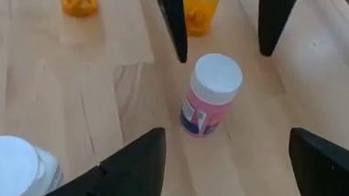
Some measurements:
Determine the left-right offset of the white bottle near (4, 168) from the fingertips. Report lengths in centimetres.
left 10.9
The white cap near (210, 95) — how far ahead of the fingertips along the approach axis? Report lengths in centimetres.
11.0
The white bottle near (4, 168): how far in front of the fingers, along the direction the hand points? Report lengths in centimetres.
2.6
